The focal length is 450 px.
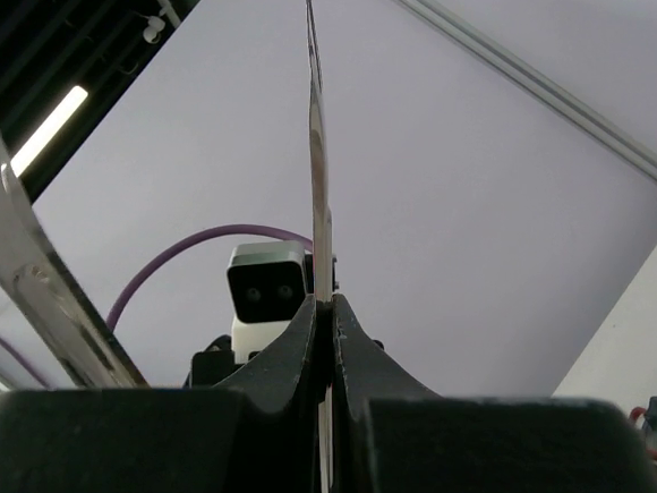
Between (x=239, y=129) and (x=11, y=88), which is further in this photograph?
(x=11, y=88)

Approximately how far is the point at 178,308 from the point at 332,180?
14.17 inches

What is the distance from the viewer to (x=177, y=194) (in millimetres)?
813

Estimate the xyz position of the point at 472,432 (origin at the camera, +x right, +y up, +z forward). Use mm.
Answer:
(10, -13, 32)

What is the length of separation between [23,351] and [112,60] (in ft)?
6.483

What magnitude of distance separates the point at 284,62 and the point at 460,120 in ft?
1.127

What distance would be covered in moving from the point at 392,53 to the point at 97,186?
1.967 feet

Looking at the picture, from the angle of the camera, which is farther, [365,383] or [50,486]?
[365,383]

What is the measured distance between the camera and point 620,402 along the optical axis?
0.559 metres

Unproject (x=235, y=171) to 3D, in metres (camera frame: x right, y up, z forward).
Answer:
(-0.170, 0.136, 0.812)

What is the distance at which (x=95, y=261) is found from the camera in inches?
31.86

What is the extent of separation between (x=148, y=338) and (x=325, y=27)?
65.8 cm

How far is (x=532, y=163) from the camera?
2.626 ft

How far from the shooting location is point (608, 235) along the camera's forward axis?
2.582 ft

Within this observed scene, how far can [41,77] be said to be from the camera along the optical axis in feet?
6.482

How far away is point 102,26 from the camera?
7.097ft

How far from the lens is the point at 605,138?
785 millimetres

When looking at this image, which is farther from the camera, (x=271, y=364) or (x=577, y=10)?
(x=577, y=10)

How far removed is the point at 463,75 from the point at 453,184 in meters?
0.207

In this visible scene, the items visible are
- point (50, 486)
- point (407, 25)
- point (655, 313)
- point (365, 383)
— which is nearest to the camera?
point (50, 486)

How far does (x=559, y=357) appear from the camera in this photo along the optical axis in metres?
0.772

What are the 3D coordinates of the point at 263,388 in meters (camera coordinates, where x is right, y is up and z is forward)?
(-0.011, -0.024, 0.076)

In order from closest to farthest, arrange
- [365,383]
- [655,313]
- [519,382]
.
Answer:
[365,383], [655,313], [519,382]
